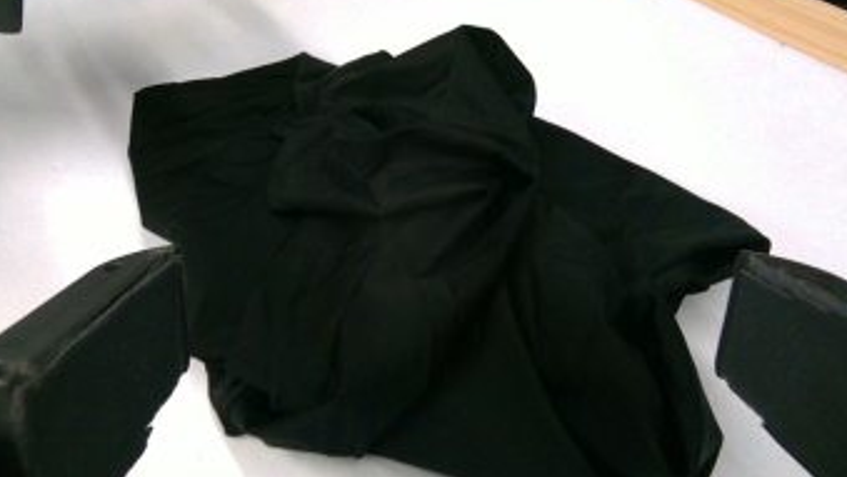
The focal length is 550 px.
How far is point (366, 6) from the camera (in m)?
0.369
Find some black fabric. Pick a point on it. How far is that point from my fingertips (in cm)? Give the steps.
Where the fingertips would meet: at (439, 253), depth ≈ 11.2 cm
Black fabric: at (443, 263), depth ≈ 18.1 cm
Ahead = object depth - fingertip depth = 18.1 - 11.2 = 6.9 cm
Right of the fingertips ≈ 0.7 cm
Down from the fingertips ≈ 0.7 cm
Distance = sqrt(ahead^2 + right^2 + down^2) = sqrt(6.9^2 + 0.7^2 + 0.7^2) = 7.0 cm
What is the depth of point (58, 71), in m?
0.345
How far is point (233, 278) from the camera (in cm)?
21.3
